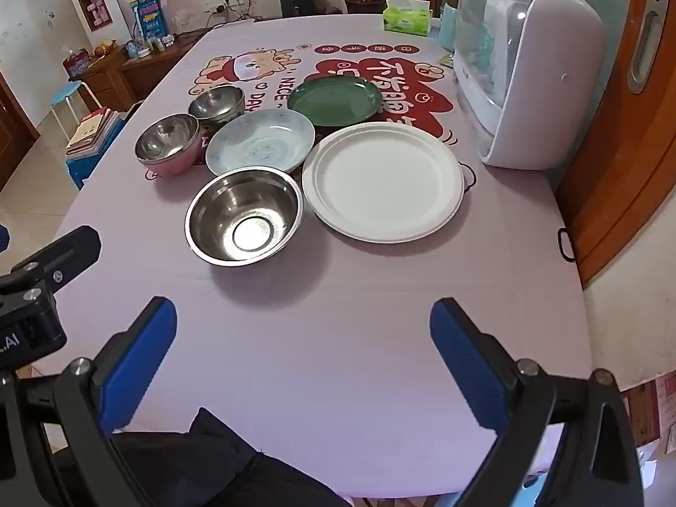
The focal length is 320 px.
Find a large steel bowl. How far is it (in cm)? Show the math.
Pixel: (246, 215)
Opposite edges: (229, 172), (259, 260)
Apparent size = √((259 - 229)² + (260 - 172)²) = 93 px
True size ≈ 12.7 cm
Depth = focal length × true size / apparent size = 320 × 12.7 / 93 = 43.7 cm
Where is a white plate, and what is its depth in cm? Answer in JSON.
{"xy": [378, 180], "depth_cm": 44.5}
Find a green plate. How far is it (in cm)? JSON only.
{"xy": [329, 101], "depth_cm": 57.3}
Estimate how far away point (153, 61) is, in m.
2.021
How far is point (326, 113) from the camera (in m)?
0.552
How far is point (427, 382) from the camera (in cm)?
27.2
